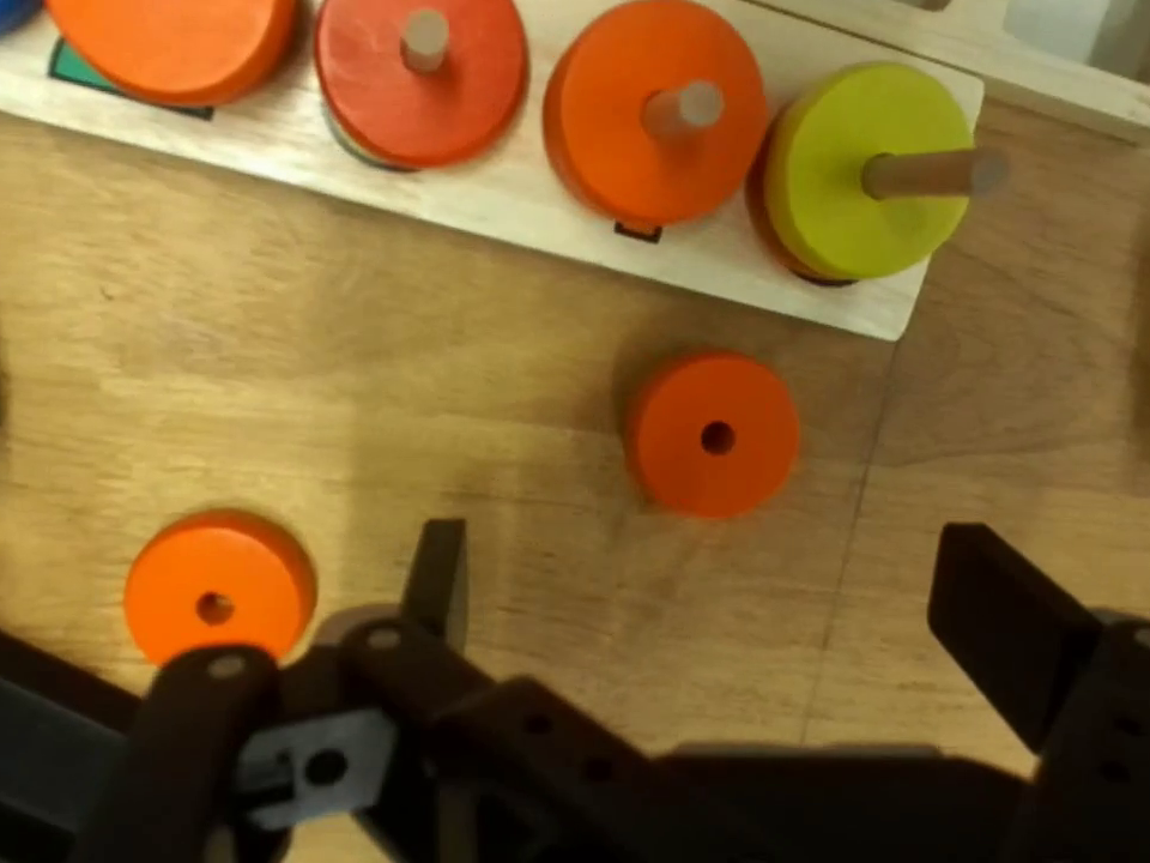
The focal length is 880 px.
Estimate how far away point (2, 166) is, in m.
0.169
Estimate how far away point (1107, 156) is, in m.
0.192
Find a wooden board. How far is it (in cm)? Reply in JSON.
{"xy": [512, 207], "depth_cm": 16.8}
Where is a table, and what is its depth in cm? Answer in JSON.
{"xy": [392, 360], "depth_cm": 18.5}
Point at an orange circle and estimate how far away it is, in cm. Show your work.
Pixel: (715, 408)
Opposite edges: (625, 435), (799, 435)
Span in pixels = 799 − 625 = 174 px
Actual span ≈ 3.8 cm
Depth = focal length × actual span ÷ span in pixels = 880 × 3.8 ÷ 174 = 19.2 cm
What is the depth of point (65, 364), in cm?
17.8
